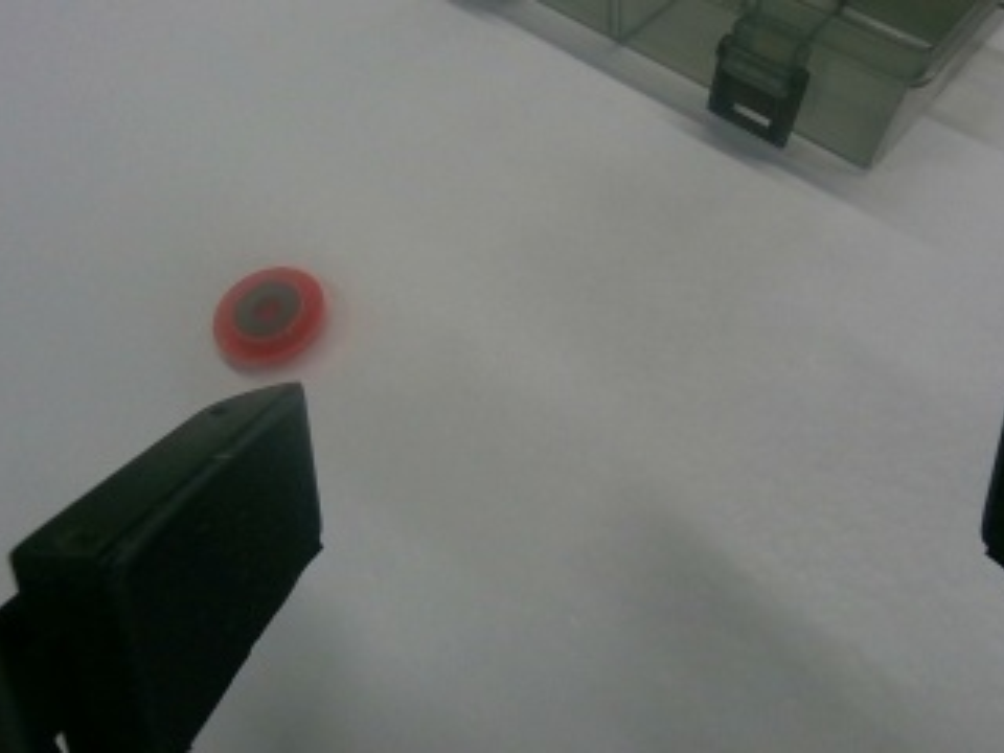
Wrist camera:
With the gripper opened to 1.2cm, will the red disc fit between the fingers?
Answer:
No
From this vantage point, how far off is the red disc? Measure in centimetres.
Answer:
18.0cm
